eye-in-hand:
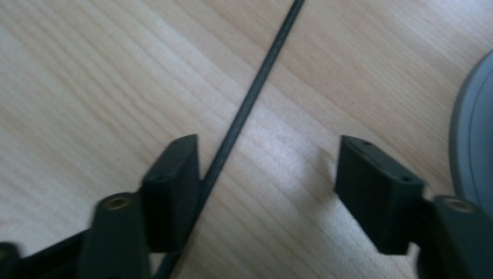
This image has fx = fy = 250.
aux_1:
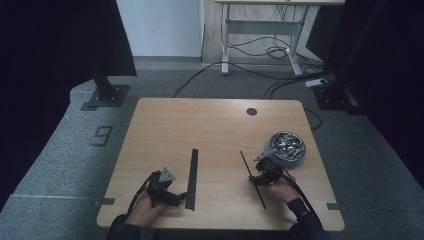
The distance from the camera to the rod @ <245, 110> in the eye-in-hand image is 11.5 centimetres.
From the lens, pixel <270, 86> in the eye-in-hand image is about 11.8 centimetres away.
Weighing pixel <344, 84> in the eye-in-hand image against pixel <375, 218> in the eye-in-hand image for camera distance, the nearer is pixel <375, 218> in the eye-in-hand image.
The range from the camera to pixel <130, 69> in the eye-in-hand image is 11.6 centimetres.
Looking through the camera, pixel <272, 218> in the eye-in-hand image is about 10.5 centimetres away.
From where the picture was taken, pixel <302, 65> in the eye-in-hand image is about 12.2 centimetres away.
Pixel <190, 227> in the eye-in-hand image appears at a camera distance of 10.2 centimetres.
